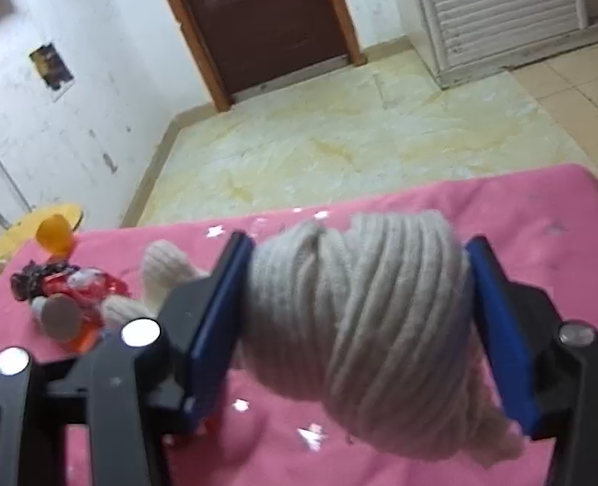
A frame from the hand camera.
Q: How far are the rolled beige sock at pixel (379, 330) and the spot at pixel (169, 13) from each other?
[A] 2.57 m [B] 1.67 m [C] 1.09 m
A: [A]
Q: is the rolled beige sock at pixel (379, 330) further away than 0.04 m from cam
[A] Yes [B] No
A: [A]
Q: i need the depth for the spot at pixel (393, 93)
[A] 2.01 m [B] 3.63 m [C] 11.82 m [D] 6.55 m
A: [A]
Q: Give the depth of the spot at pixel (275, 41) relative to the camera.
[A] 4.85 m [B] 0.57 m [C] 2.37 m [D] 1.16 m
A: [C]
